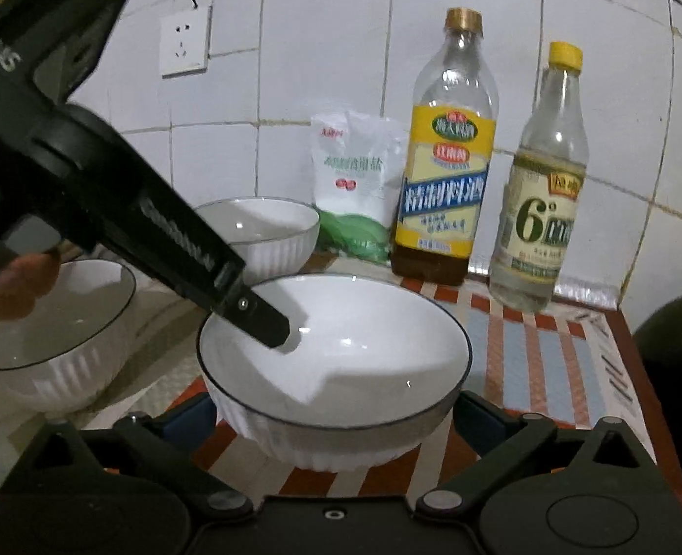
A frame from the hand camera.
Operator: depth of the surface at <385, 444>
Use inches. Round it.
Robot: 4 in
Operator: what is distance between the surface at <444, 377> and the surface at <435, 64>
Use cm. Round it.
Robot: 28 cm
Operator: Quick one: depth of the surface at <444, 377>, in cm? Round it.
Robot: 15 cm
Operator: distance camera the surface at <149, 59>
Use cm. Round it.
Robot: 42 cm
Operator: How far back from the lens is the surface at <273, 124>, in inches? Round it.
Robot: 16 in
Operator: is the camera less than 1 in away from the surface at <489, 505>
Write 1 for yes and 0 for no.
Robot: 0
